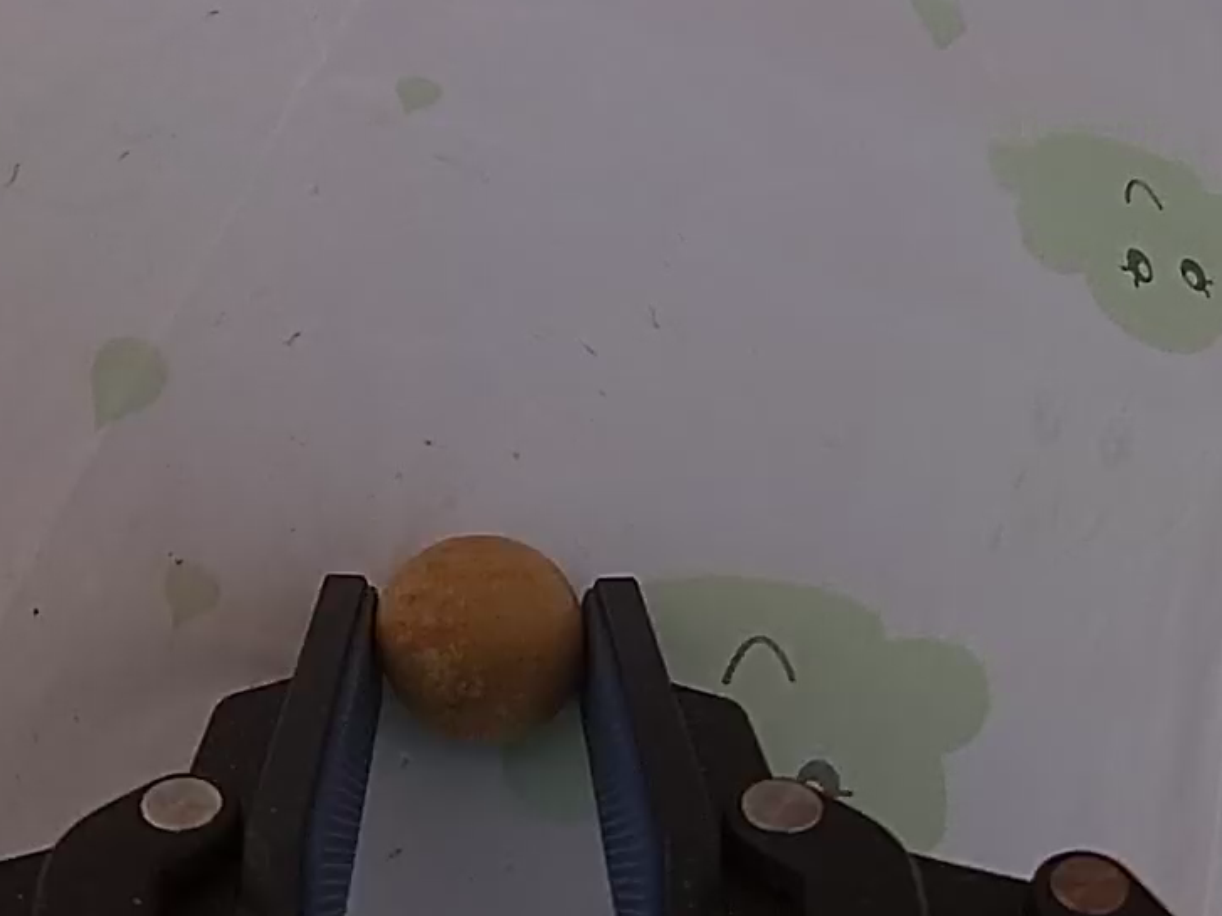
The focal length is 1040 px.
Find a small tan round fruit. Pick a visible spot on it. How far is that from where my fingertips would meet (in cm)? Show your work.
Where the fingertips would meet: at (486, 616), depth: about 12.9 cm
Small tan round fruit: at (478, 656), depth: about 10.9 cm
Ahead = object depth - fingertip depth = 10.9 - 12.9 = -2.0 cm
Right of the fingertips: about -0.1 cm
Down from the fingertips: about -0.1 cm
Total distance = sqrt(ahead^2 + right^2 + down^2) = sqrt((-2.0)^2 + (-0.1)^2 + (-0.1)^2) = 2.0 cm
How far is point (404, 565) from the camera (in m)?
0.117
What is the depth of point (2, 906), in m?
0.068
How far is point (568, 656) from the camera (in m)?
0.113
